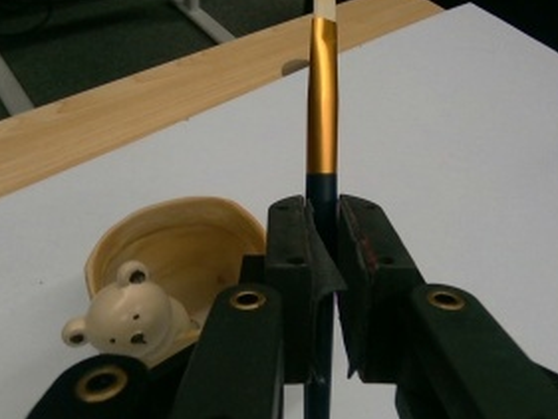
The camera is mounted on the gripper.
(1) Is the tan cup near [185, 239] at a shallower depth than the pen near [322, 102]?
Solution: nope
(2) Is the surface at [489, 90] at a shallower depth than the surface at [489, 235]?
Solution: nope
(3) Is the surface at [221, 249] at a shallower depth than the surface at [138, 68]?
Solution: yep
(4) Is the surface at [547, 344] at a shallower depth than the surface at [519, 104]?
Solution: yep
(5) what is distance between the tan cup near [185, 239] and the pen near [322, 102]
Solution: It's about 13.5 centimetres.
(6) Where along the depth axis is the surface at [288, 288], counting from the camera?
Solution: 7.7 centimetres, roughly.
